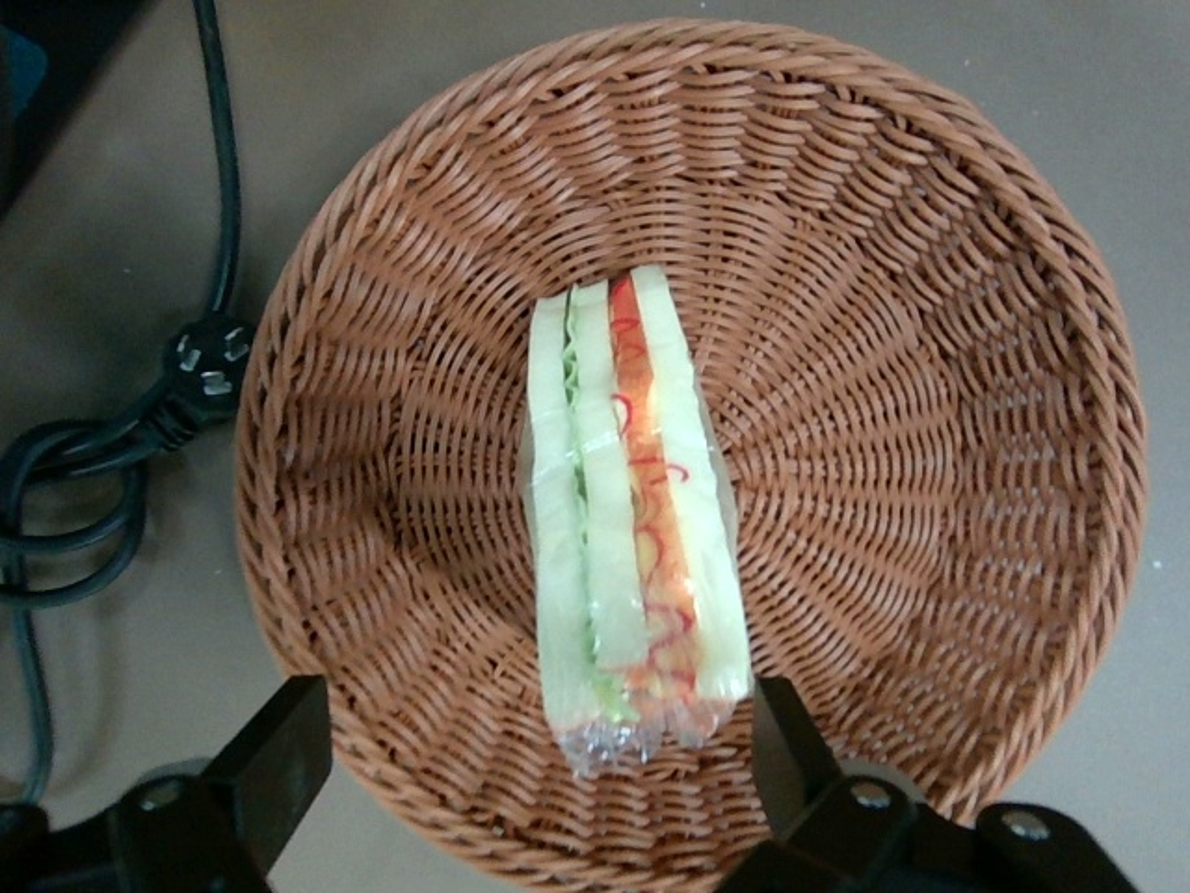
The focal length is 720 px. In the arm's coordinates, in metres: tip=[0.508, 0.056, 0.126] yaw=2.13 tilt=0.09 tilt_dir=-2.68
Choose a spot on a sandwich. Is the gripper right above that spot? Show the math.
Sandwich: at (631, 529)
Spot straight below the gripper: (546, 683)
Offset right in the image ≈ 0.021 m
Offset up in the image ≈ 0.032 m
Image right, in the arm's axes = (cos(yaw), sin(yaw)) = (cos(2.13), sin(2.13)) = (-0.531, 0.848)
Image up, in the arm's axes = (-sin(yaw), cos(yaw)) = (-0.848, -0.531)
Move = offset right · image right + offset up · image up = 0.021 · (-0.531, 0.848) + 0.032 · (-0.848, -0.531) = (-0.038, 0.001) m
Target = tip + move = (0.508, 0.056) + (-0.038, 0.001) = (0.470, 0.057) m
Distance to move = √((-0.038)² + 0.001²) = 0.038 m
Lined up (within 0.02 m)? 0.038 ≥ 0.02, so no
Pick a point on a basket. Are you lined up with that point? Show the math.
Basket: at (930, 373)
Spot straight below the gripper: (546, 683)
Offset right in the image ≈ 0.138 m
Offset up in the image ≈ 0.073 m
Image right, in the arm's axes = (cos(yaw), sin(yaw)) = (cos(2.13), sin(2.13)) = (-0.531, 0.848)
Image up, in the arm's axes = (-sin(yaw), cos(yaw)) = (-0.848, -0.531)
Move = offset right · image right + offset up · image up = 0.138 · (-0.531, 0.848) + 0.073 · (-0.848, -0.531) = (-0.135, 0.078) m
Target = tip + move = (0.508, 0.056) + (-0.135, 0.078) = (0.373, 0.134) m
Distance to move = √((-0.135)² + 0.078²) = 0.156 m
Lined up (within 0.02 m)? 0.156 ≥ 0.02, so no
